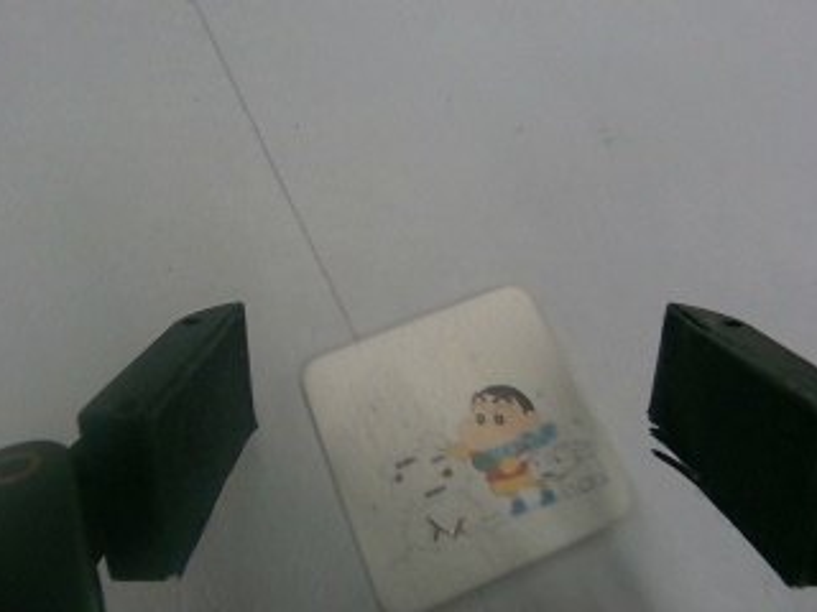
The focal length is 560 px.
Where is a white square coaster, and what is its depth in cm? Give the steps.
Location: (481, 478)
Edge pixels: (418, 322), (513, 567)
Size in the image = sqrt((513 - 418)**2 + (567 - 322)**2) = 263 px
Real size ~ 5.6 cm
Distance = focal length * real size / size in the image = 560 * 5.6 / 263 = 11.9 cm
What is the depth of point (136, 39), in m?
0.164
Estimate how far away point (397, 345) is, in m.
0.128
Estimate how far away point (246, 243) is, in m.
0.143
